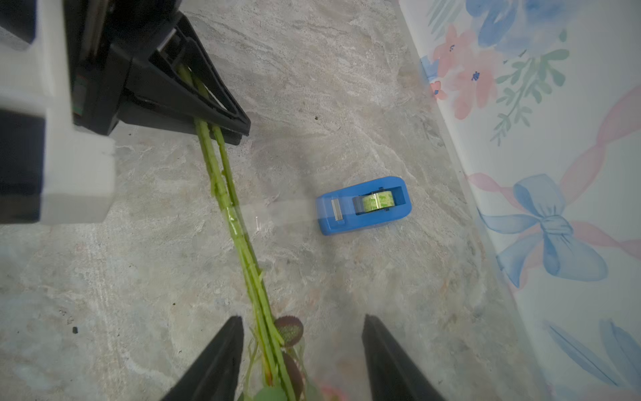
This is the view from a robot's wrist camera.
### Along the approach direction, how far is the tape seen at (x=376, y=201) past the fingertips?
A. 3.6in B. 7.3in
B.

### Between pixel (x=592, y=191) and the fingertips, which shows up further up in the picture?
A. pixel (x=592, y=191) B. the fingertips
A.

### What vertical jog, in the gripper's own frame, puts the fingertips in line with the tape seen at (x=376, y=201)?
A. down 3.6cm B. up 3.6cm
A.

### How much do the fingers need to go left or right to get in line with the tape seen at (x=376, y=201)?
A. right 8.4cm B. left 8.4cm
A.

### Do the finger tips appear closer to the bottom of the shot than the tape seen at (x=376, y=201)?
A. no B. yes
B.

